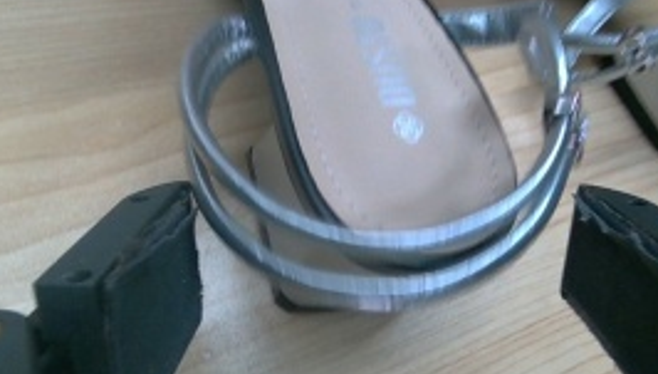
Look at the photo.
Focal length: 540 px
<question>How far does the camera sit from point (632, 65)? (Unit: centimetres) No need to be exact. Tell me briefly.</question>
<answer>Point (632, 65) lies at roughly 17 centimetres from the camera.</answer>
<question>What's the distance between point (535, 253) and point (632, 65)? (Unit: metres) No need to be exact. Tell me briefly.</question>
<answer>As the crow flies, point (535, 253) to point (632, 65) is 0.07 metres.</answer>
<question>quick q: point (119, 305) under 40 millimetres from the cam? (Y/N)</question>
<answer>N</answer>
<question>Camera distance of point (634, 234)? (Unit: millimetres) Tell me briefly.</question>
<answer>The range from the camera to point (634, 234) is 81 millimetres.</answer>
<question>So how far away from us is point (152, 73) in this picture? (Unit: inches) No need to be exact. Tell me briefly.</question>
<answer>Point (152, 73) is at a depth of 7 inches.</answer>
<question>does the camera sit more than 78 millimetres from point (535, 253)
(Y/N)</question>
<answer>Y</answer>
